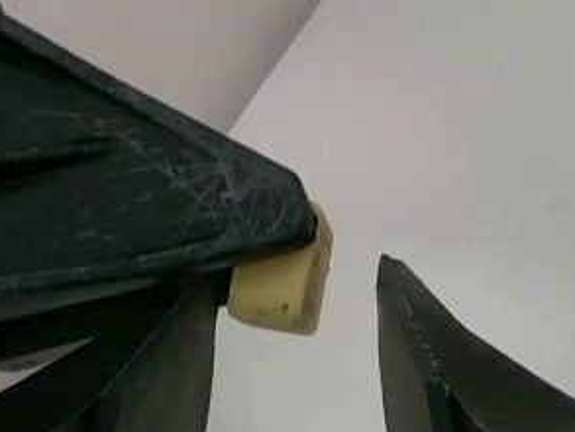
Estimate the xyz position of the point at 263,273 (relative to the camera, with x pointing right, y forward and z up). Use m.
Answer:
(-0.004, 0.134, -0.010)

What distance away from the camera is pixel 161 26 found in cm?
70.3

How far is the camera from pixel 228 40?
0.737m

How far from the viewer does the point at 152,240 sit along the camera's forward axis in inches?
4.95

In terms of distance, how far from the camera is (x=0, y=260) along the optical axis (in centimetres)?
12.5

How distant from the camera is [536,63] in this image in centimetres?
49.0

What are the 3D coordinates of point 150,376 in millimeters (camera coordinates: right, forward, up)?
(-16, 95, -19)

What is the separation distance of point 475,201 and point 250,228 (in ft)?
1.173

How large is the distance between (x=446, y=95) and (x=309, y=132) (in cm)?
13.1

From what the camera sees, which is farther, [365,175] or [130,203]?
[365,175]

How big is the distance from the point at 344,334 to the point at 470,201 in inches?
4.41

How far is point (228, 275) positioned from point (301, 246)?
0.016m

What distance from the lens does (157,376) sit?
9.9cm

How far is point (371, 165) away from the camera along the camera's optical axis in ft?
1.799

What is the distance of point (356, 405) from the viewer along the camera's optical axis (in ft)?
1.460

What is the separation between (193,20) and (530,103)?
1.169 ft

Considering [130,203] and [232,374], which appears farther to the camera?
[232,374]

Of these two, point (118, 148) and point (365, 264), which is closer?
point (118, 148)

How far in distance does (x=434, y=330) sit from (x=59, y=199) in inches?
2.52

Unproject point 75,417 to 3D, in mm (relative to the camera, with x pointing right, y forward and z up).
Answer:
(-21, 79, -20)

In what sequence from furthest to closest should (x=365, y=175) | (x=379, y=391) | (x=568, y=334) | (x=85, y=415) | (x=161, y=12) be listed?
(x=161, y=12) > (x=365, y=175) > (x=379, y=391) > (x=568, y=334) > (x=85, y=415)

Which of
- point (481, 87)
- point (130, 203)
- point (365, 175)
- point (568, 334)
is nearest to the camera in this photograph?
point (130, 203)

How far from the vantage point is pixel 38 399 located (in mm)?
85
